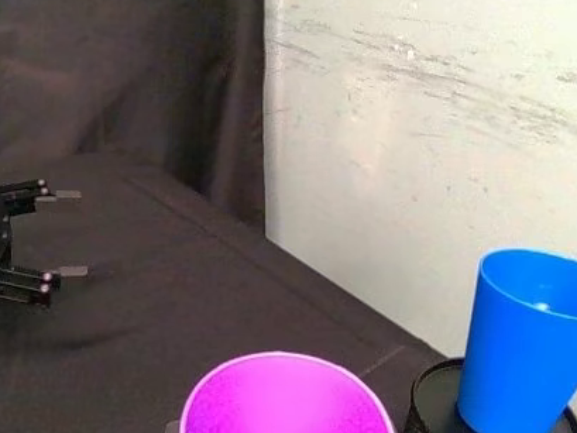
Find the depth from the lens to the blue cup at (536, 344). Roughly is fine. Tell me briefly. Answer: Estimated at 238 millimeters.
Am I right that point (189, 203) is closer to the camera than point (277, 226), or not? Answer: Yep
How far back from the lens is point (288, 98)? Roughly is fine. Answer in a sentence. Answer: It's roughly 1014 millimeters from the lens.
